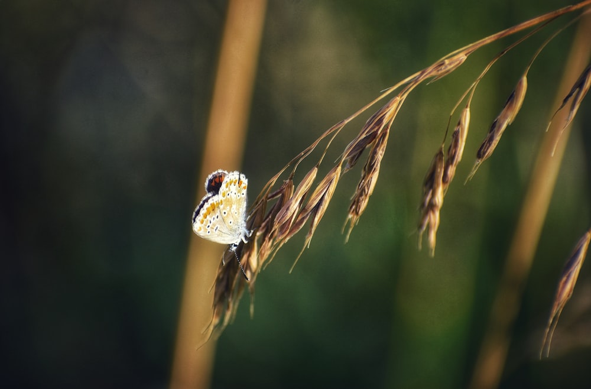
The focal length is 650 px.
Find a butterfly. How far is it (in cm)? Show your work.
Location: (223, 210)
Opposite edges: (223, 170), (244, 276)
Size in the image = √((244 - 223)² + (276 - 170)²) = 108 px
Real size ≈ 2.1 cm
Depth = focal length × real size / size in the image = 650 × 2.1 / 108 = 12.6 cm
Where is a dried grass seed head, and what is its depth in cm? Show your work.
Location: (500, 123)
Opposite edges: (468, 178), (526, 78)
Size in the image = √((526 - 468)² + (178 - 78)²) = 116 px
Real size ≈ 1.9 cm
Depth = focal length × real size / size in the image = 650 × 1.9 / 116 = 10.6 cm
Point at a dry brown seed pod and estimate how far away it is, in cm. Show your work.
Location: (367, 182)
Opposite edges: (346, 241), (390, 122)
Size in the image = √((390 - 346)² + (241 - 122)²) = 127 px
Real size ≈ 2.2 cm
Depth = focal length × real size / size in the image = 650 × 2.2 / 127 = 11.3 cm
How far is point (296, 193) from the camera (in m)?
0.12
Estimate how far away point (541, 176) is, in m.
0.16
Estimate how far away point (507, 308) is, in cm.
16.9
